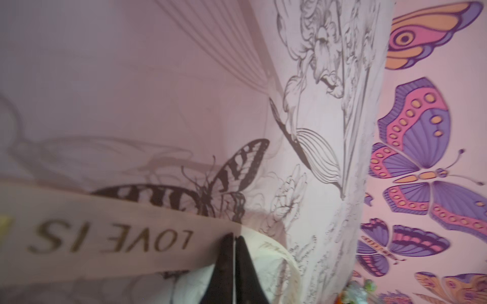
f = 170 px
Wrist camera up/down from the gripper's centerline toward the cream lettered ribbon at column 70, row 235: up
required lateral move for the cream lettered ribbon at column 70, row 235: left
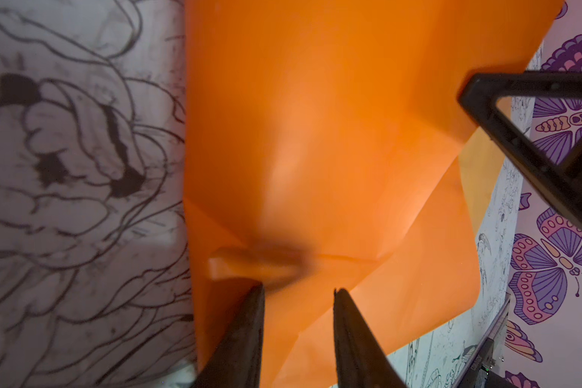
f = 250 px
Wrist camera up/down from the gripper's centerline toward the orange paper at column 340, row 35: up
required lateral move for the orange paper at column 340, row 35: right
